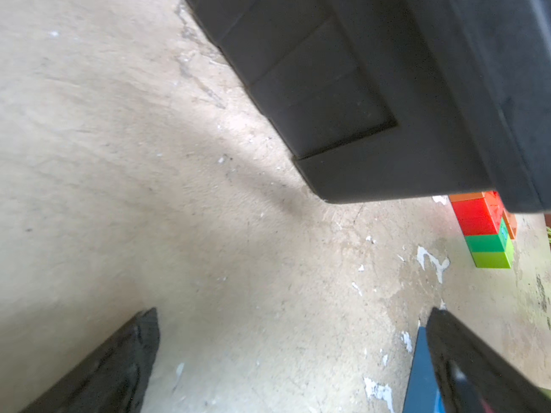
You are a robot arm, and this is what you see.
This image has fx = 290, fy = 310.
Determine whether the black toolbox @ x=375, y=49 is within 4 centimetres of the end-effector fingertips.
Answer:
No.
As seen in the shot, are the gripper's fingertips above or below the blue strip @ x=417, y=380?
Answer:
Above.
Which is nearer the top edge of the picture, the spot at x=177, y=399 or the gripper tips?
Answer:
The gripper tips.
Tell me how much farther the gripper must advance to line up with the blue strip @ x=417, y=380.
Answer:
44 millimetres.
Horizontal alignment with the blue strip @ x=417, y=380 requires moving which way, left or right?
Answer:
Right.
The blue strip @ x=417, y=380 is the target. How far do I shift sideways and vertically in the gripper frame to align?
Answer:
Right: 79 millimetres / down: 110 millimetres.
